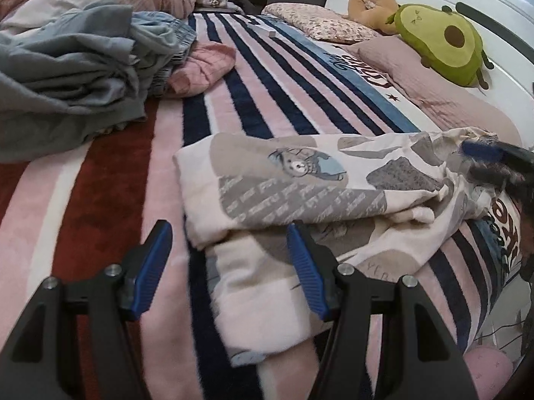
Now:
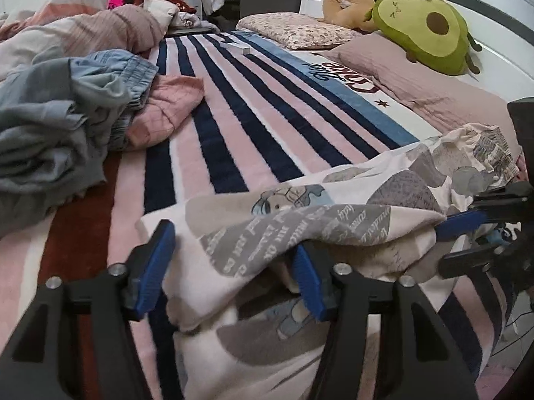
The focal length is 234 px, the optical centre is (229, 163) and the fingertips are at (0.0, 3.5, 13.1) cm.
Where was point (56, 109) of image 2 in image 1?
[122, 42]
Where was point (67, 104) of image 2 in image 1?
[131, 41]
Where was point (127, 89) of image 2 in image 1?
[176, 42]
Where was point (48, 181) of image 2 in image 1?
[98, 105]
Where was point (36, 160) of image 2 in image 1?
[86, 88]
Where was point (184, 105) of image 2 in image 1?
[219, 68]
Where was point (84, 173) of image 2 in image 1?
[129, 107]
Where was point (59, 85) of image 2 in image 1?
[118, 27]
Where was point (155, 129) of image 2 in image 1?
[194, 82]
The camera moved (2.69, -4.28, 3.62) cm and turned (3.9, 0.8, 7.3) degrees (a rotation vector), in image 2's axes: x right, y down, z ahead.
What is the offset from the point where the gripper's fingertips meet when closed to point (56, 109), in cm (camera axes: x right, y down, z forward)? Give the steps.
Match in image 1: (122, 42)
Lens distortion: too large to triangulate
Depth ≈ 15.3 cm
Right of the camera ≈ -14.6 cm
Down from the camera ≈ -4.5 cm
Offset = (right, down, depth) - fingertips = (-14.6, -4.5, 15.3) - (0.0, 3.5, 13.1) = (-14.6, -8.0, 2.2) cm
Is that point where the fingertips would close? no
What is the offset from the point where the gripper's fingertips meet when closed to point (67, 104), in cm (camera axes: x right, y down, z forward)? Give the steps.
Match in image 1: (131, 41)
Lens distortion: too large to triangulate
Depth ≈ 16.2 cm
Right of the camera ≈ -14.0 cm
Down from the camera ≈ -5.1 cm
Offset = (right, down, depth) - fingertips = (-14.0, -5.1, 16.2) - (0.0, 3.5, 13.1) = (-14.0, -8.6, 3.1) cm
Is that point where the fingertips would close? no
